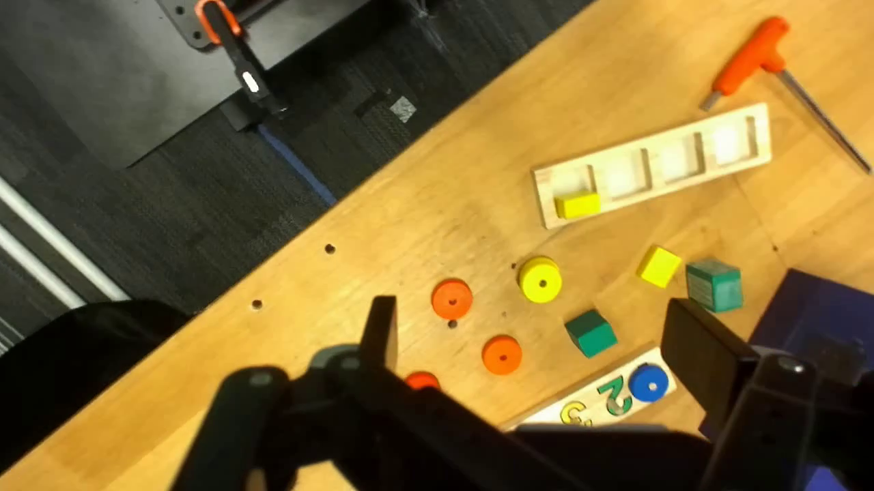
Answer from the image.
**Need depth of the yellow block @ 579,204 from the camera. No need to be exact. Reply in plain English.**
From the lens, the yellow block @ 579,204 is about 42 cm away.

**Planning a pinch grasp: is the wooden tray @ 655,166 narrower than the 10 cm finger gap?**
Yes

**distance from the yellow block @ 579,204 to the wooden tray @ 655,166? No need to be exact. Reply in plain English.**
The distance of the yellow block @ 579,204 from the wooden tray @ 655,166 is about 8 cm.

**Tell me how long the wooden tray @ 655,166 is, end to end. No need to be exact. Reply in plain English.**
At its longest, the wooden tray @ 655,166 measures roughly 22 cm.

